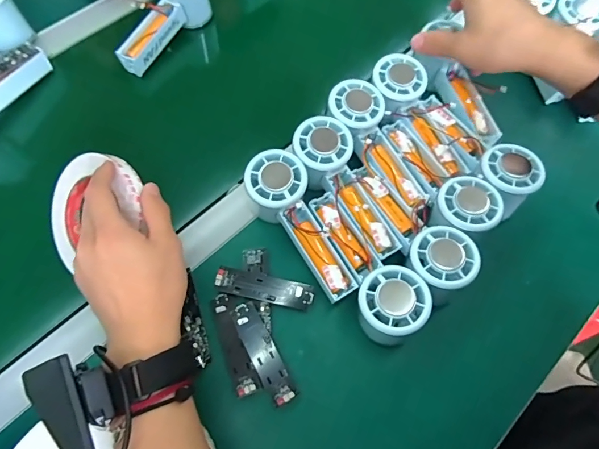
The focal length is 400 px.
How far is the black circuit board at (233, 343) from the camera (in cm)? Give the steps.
Edges: (222, 294), (248, 395)
Real span: about 9.5 cm
Apparent span = sqrt((248 - 222)^2 + (395 - 294)^2) = 104 px
Distance from the camera = focal length * real span / apparent span = 400 * 9.5 / 104 = 36.5 cm
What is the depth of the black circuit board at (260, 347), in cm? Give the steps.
Edges: (239, 304), (287, 402)
Real span: about 9.7 cm
Apparent span = sqrt((287 - 239)^2 + (402 - 304)^2) = 109 px
Distance from the camera = focal length * real span / apparent span = 400 * 9.7 / 109 = 35.6 cm
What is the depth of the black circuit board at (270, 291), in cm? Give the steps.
Edges: (215, 277), (313, 298)
Real span: about 9.5 cm
Apparent span = sqrt((313 - 215)^2 + (298 - 277)^2) = 100 px
Distance from the camera = focal length * real span / apparent span = 400 * 9.5 / 100 = 38.0 cm
